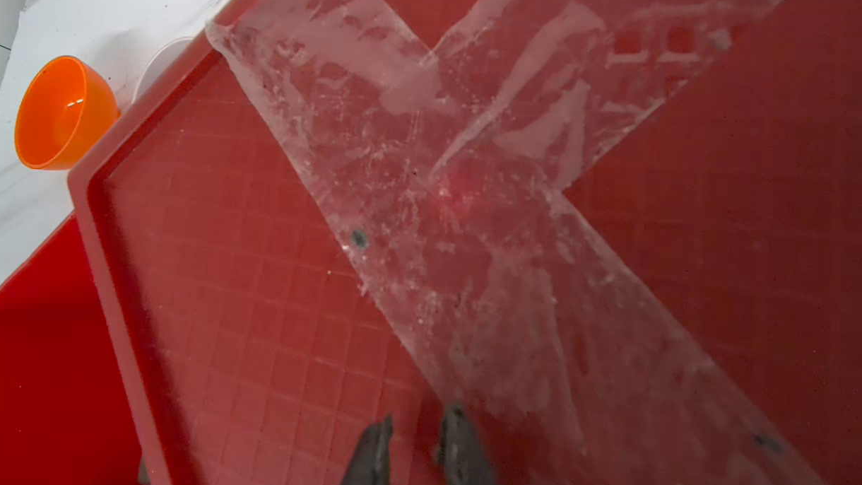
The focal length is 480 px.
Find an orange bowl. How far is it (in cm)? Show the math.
Location: (49, 124)
Edges: (19, 158), (98, 74)
Size in the image = √((98 - 19)² + (158 - 74)²) = 115 px
True size ≈ 11.3 cm
Depth = focal length × true size / size in the image = 480 × 11.3 / 115 = 47.2 cm
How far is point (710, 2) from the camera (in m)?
0.102
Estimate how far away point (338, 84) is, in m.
0.131
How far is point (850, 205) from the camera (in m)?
0.085
